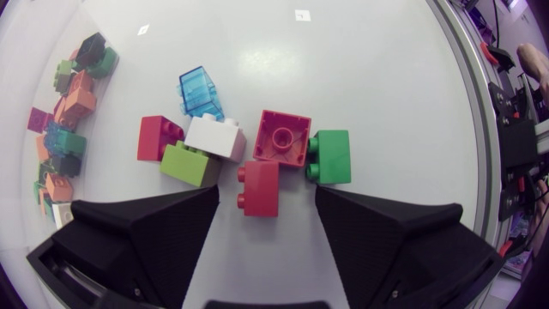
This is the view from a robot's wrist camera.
How much jaw opening does the red brick near x=258, y=186 require?
Around 0.8 in.

In the real world, how long is the red brick near x=258, y=186?
Around 1.2 in.

How much is the distance from the red brick near x=258, y=186 to the green brick near x=330, y=158?
Around 1.7 in.

From the white brick near x=214, y=136, how far is the maroon brick near x=281, y=136?
Around 1.7 in.

